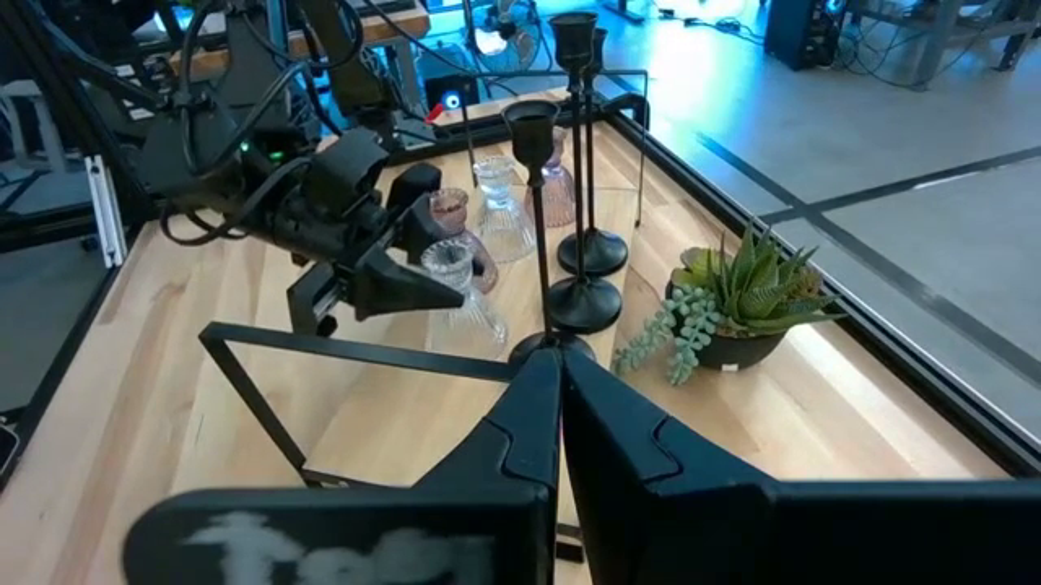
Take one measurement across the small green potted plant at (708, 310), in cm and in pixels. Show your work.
Physical span ≈ 14.8 cm
Opposite edges: (636, 335), (818, 274)
Span in the image = √((818 - 636)² + (335 - 274)²) = 192 px
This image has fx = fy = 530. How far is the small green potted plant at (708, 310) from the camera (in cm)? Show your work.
Distance from the camera = focal length · physical span / span in the image = 530 · 14.8 / 192 = 40.9 cm
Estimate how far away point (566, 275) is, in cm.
50.7
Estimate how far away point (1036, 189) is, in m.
2.017
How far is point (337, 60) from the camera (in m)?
0.665
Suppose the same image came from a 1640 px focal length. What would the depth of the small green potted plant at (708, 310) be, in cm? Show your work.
Distance from the camera = focal length · physical span / span in the image = 1640 · 14.8 / 192 = 126.4 cm
